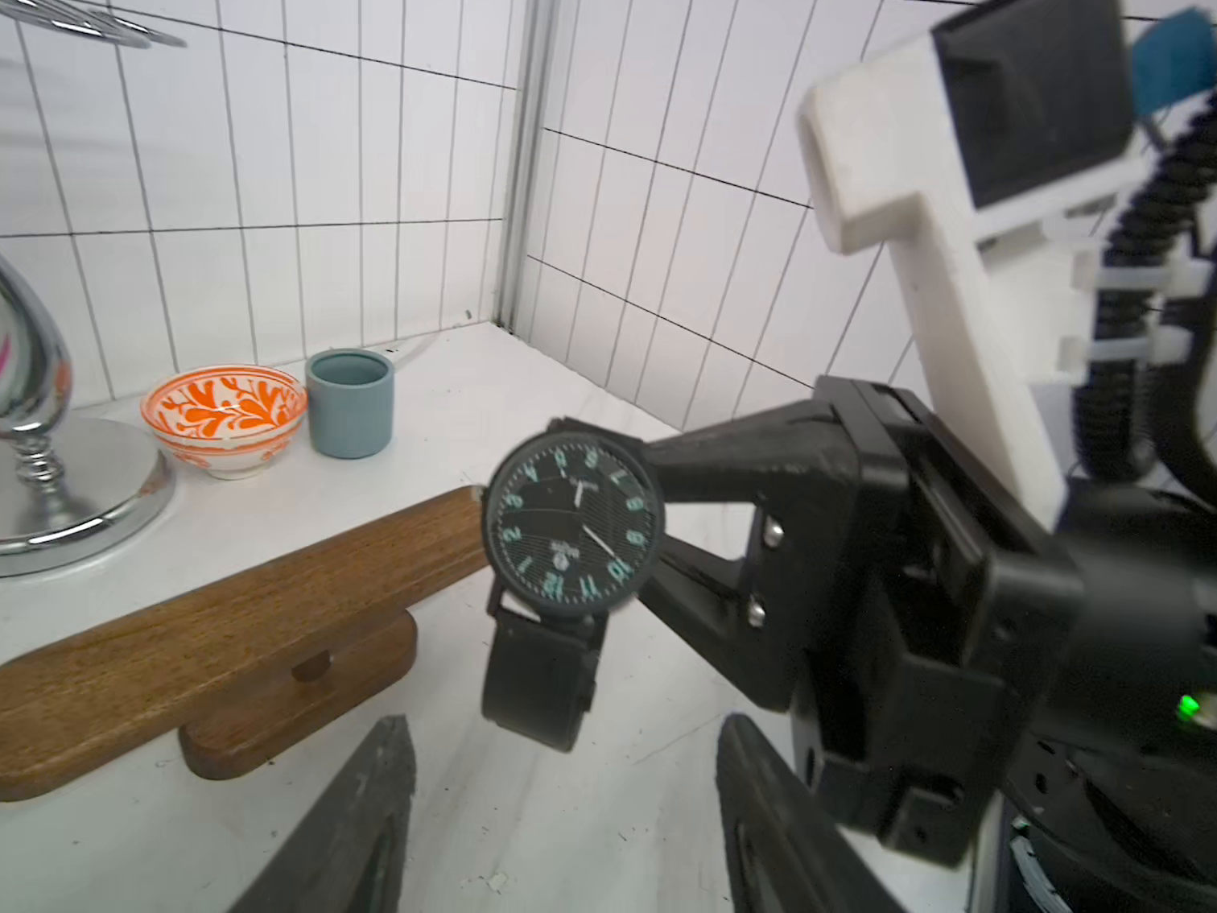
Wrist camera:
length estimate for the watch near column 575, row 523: 61 millimeters
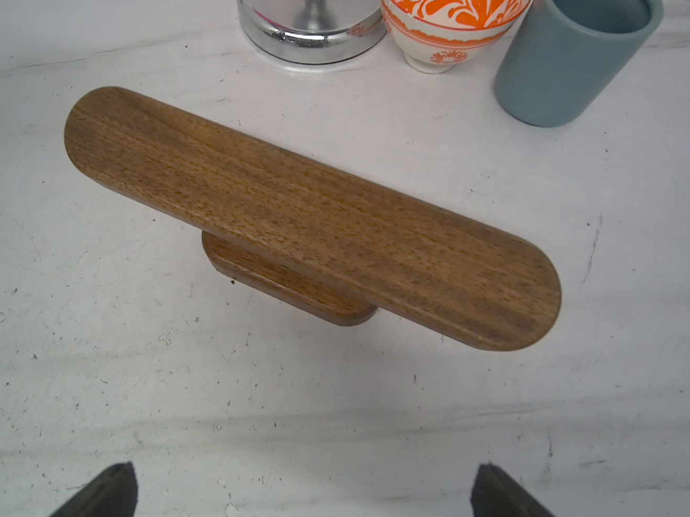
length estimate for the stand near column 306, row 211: 253 millimeters
